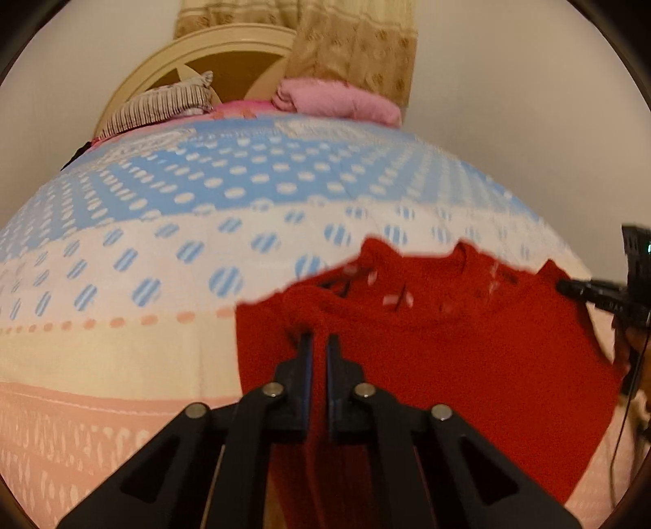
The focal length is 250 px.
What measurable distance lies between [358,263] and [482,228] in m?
0.273

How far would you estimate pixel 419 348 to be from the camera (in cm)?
16.2

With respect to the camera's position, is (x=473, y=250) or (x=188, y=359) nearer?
(x=188, y=359)

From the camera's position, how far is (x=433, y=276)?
0.229 metres

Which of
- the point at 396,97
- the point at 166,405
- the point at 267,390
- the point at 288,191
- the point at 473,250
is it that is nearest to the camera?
the point at 267,390

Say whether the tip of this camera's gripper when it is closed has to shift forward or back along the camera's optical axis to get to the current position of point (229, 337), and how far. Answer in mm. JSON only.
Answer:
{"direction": "forward", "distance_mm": 33}

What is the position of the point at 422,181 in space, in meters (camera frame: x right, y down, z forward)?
(0.216, -0.200, 0.451)

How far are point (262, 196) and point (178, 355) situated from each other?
23.7 centimetres

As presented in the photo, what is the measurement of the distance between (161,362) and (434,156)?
0.850 meters

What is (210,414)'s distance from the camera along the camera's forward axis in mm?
64

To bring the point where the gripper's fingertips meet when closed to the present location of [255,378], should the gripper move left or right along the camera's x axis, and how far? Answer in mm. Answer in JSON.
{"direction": "left", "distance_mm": 33}

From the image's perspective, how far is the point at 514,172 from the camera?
106.7 centimetres

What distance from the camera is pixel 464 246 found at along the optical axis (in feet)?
0.884

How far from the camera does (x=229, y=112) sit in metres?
0.871

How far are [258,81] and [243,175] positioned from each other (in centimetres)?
122.4

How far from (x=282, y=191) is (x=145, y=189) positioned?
0.240m

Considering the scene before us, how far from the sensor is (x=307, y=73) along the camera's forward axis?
1076mm

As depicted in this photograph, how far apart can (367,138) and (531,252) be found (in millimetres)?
572

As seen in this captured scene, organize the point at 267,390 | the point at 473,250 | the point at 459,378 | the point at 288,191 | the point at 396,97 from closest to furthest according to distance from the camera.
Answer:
the point at 267,390 < the point at 459,378 < the point at 473,250 < the point at 288,191 < the point at 396,97

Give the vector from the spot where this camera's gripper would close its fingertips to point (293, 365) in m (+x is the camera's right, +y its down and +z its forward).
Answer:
(-0.009, -0.001, -0.038)

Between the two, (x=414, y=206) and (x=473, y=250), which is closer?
(x=473, y=250)

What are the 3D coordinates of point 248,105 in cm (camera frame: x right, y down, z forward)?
(-36.5, -90.9, 102.9)

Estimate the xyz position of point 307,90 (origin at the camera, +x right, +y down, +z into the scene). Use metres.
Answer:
(-0.049, -0.853, 0.883)

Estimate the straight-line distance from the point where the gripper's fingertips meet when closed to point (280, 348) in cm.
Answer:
2.1

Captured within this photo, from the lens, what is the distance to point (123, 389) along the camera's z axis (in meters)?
0.118

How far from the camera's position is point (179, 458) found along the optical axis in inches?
1.71

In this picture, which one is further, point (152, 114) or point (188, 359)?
point (152, 114)
